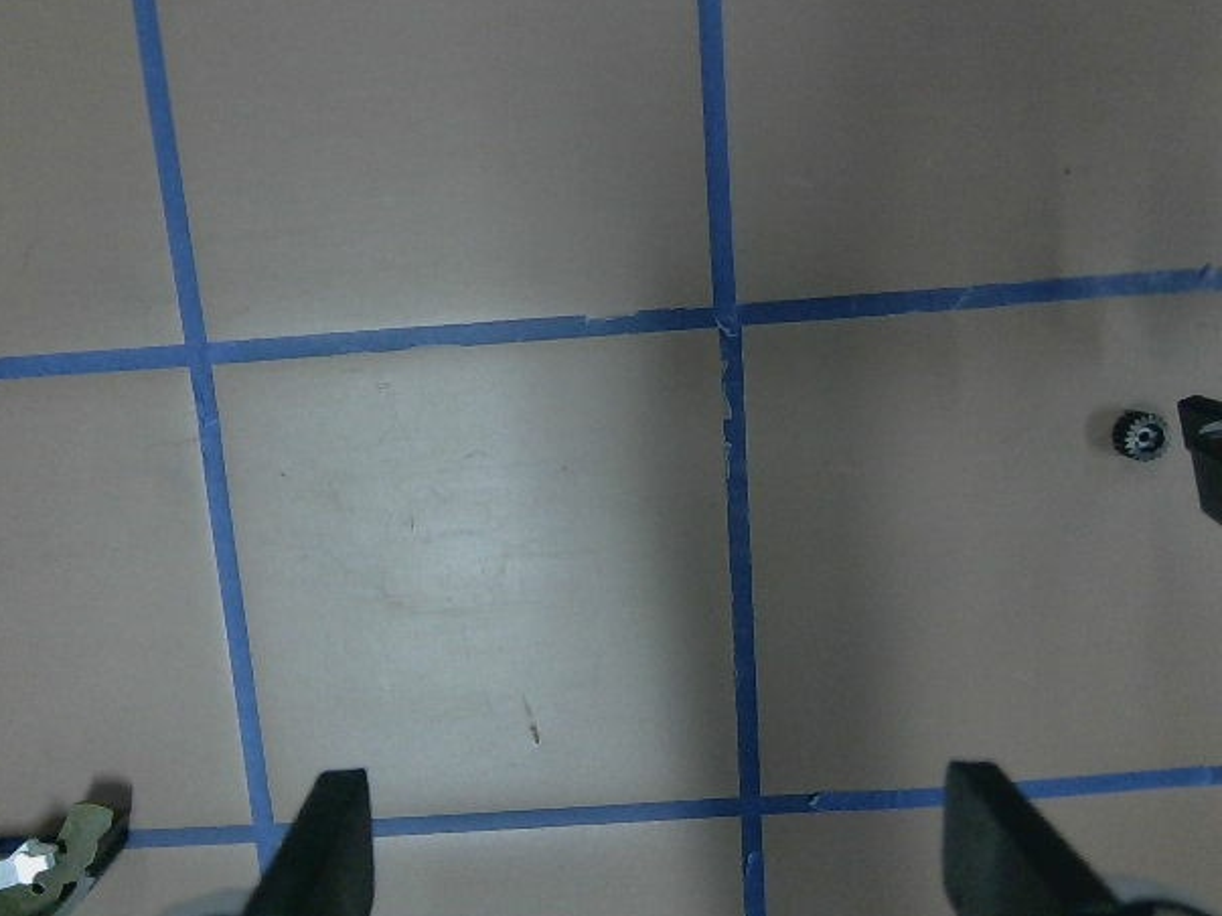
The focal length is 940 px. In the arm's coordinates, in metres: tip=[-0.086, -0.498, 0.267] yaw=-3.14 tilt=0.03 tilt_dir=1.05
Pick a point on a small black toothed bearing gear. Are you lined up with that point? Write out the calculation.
Small black toothed bearing gear: pixel (1137, 432)
Where the gripper would land: (618, 490)
Error right in the image ≈ 0.231 m
Error up in the image ≈ 0.025 m
Image right, in the arm's axes = (cos(yaw), sin(yaw)) = (cos(-3.14), sin(-3.14)) = (-1.000, -0.002)
Image up, in the arm's axes = (-sin(yaw), cos(yaw)) = (0.002, -1.000)
Move = error right · image right + error up · image up = 0.231 · (-1.000, -0.002) + 0.025 · (0.002, -1.000) = (-0.231, -0.025) m
Goal = tip + move = (-0.086, -0.498) + (-0.231, -0.025) = (-0.317, -0.523) m
Distance to move = √((-0.231)² + (-0.025)²) = 0.232 m
Lined up (within 0.02 m)? 0.232 ≥ 0.02, so no
